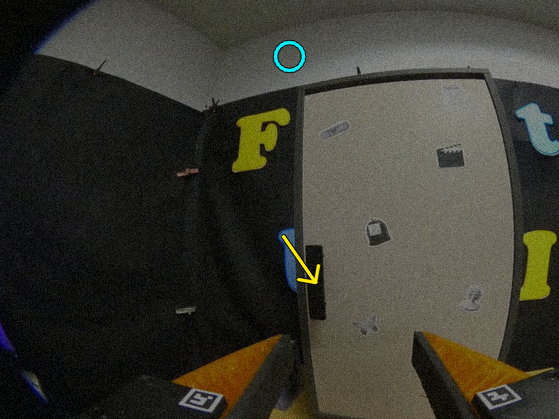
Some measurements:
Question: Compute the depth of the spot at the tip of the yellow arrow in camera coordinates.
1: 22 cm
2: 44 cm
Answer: 2

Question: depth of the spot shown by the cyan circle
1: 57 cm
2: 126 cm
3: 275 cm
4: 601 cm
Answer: 2

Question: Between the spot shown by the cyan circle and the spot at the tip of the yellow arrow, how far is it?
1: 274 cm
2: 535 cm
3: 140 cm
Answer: 3

